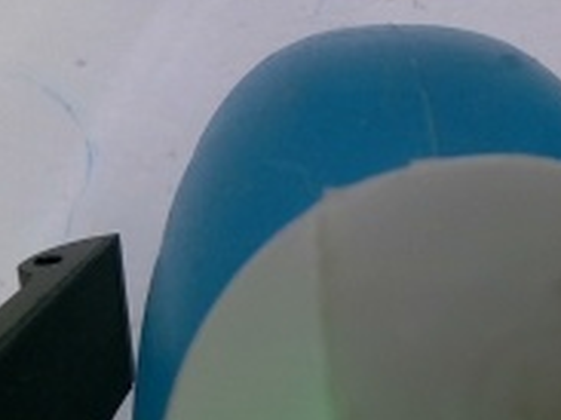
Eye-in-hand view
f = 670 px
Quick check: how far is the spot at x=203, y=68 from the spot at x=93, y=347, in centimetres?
16.6 cm
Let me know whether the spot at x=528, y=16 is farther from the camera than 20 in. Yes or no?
no
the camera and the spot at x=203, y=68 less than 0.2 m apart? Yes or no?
no
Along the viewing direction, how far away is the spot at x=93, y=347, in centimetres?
9.7 cm
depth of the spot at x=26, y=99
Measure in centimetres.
24.9 cm
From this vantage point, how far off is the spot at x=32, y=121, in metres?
0.246 m
